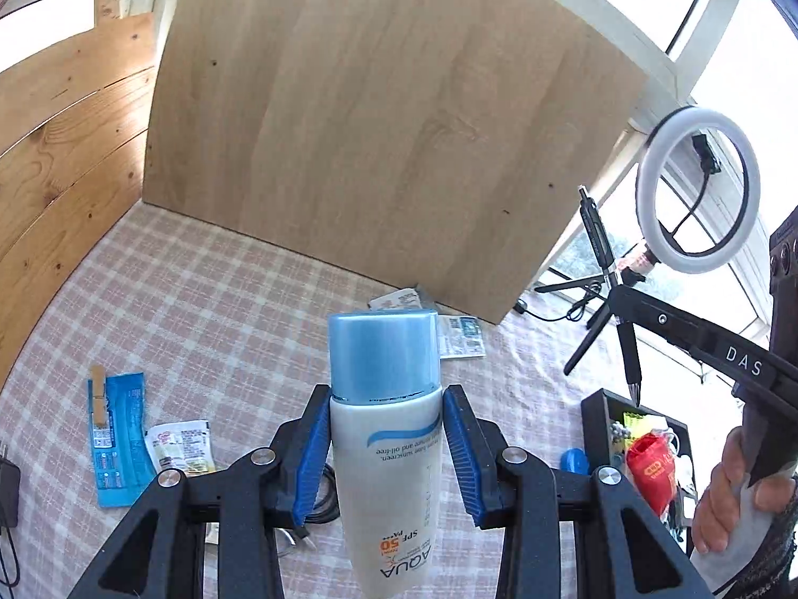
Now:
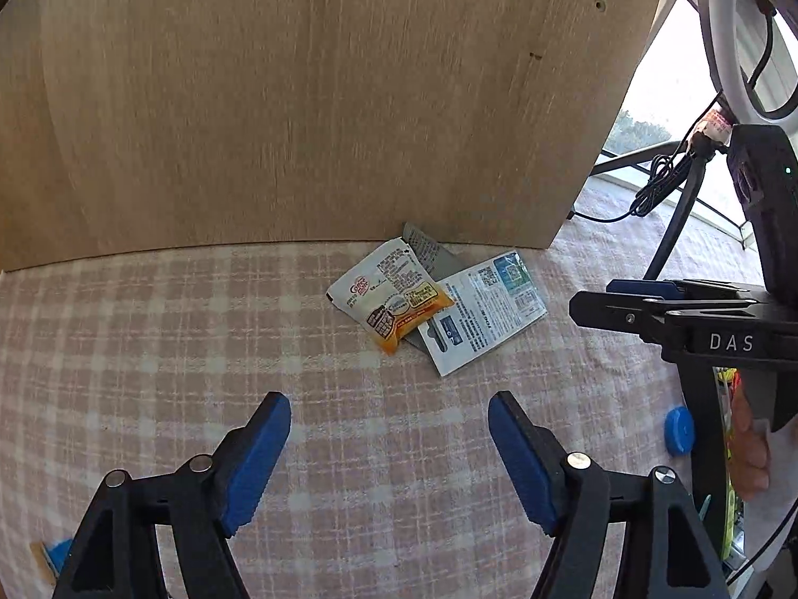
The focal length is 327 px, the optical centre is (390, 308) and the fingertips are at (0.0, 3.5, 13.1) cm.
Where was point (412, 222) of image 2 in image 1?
[422, 284]
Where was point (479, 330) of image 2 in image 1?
[441, 346]
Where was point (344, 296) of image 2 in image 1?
[377, 307]
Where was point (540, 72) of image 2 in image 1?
[508, 220]
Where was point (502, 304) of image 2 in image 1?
[458, 339]
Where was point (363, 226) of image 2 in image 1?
[396, 277]
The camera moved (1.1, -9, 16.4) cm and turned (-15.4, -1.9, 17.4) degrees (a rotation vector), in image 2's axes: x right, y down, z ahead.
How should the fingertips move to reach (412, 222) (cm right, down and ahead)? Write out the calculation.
In image 1: (422, 284)
Lens distortion: small
Without the rotation = (422, 284) rotated by (15.4, 1.9, -17.4) degrees = (412, 182)
Shift in y = 182 - 222 = -40 px
Pixels from centre = 182 - 308 = -126 px
Depth = (focal length × move down - pixels from centre × move ahead) / shift = (327 × (-9) - (-126) × 16.4) / (-40) = (-2943 - (-2066.4)) / (-40) = -876.6 / (-40) = 21.9 cm
Right of the camera = (x - centre x) × depth / focal length = (412 - 390) × 21.9 / 327 = 1.5 cm
Down from the camera = (y - centre y) × depth / focal length = (222 - 308) × 21.9 / 327 = -5.8 cm
Offset = (right, down, depth) - fingertips = (1.5, -5.8, 21.9) - (0.0, 3.5, 13.1) = (1.5, -9.3, 8.8) cm
Between the fingers? no
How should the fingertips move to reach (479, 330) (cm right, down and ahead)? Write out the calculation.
In image 1: (441, 346)
Lens distortion: small
Without the rotation = (441, 346) rotated by (15.4, 1.9, -17.4) degrees = (448, 240)
Shift in y = 240 - 330 = -90 px
Pixels from centre = 240 - 308 = -68 px
Depth = (focal length × move down - pixels from centre × move ahead) / shift = (327 × (-9) - (-68) × 16.4) / (-90) = (-2943 - (-1115.2)) / (-90) = -1827.8 / (-90) = 20.3 cm
Right of the camera = (x - centre x) × depth / focal length = (479 - 390) × 20.3 / 327 = 5.5 cm
Down from the camera = (y - centre y) × depth / focal length = (330 - 308) × 20.3 / 327 = 1.4 cm
Offset = (right, down, depth) - fingertips = (5.5, 1.4, 20.3) - (0.0, 3.5, 13.1) = (5.5, -2.1, 7.2) cm
Between the fingers? no
